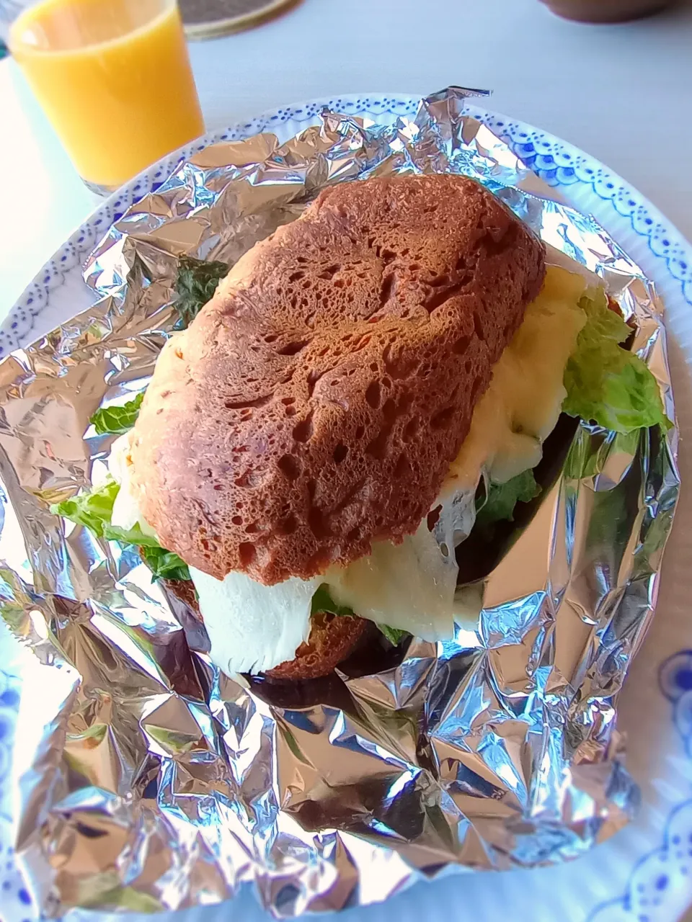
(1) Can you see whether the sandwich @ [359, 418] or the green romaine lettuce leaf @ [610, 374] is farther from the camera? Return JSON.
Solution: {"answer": "green romaine lettuce leaf"}
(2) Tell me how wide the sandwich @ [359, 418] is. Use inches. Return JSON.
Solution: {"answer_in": 3.7}
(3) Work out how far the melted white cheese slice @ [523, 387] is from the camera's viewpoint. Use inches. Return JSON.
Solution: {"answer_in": 11.5}
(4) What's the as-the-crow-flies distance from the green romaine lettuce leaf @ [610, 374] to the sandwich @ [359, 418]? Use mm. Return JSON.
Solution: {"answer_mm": 86}
